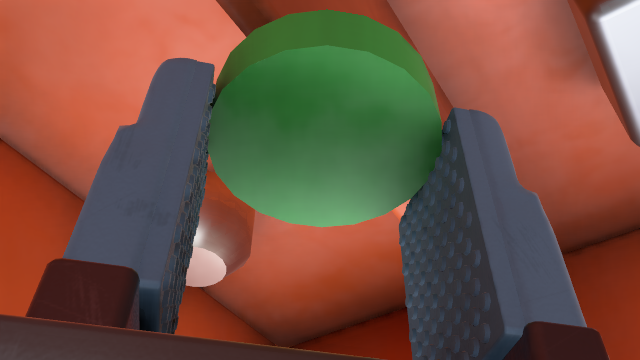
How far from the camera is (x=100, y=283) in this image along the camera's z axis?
0.243ft

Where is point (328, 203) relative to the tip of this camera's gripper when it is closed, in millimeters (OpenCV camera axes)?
(2, 11, 2)

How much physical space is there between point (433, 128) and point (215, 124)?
0.043 meters

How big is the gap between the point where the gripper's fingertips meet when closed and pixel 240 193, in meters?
0.019

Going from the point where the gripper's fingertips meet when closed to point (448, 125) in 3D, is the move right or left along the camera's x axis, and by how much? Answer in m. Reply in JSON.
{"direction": "right", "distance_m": 0.026}

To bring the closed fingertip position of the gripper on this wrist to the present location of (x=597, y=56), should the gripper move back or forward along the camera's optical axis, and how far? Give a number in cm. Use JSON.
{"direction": "forward", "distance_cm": 10.4}

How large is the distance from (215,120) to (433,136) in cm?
4.3

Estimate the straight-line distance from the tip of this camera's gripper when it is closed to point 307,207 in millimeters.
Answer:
13

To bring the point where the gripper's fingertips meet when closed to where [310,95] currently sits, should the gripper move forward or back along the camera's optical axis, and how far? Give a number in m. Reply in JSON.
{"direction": "back", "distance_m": 0.018}

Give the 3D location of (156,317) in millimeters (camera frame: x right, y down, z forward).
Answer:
(-23, 19, 83)

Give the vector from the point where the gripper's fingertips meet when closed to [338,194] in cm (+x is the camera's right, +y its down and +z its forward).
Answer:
(0.5, 0.9, 0.0)

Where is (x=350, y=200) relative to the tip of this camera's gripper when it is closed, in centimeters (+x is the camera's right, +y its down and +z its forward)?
(0.7, 1.0, 0.2)

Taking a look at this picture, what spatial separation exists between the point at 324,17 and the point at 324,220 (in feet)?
0.153

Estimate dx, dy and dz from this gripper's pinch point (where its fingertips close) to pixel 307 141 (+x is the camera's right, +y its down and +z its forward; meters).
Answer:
(-0.002, -0.002, -0.010)

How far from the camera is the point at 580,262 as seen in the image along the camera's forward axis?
1.217 feet

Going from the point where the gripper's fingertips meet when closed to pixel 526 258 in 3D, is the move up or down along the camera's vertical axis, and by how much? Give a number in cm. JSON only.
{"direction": "down", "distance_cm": 1.8}

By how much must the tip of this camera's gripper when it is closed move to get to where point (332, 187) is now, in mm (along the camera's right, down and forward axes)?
(3, 7, -1)

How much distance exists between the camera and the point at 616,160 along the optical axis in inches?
12.88

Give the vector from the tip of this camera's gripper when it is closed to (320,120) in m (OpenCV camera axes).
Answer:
(0.001, -0.006, -0.014)

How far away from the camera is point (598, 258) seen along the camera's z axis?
0.366 metres
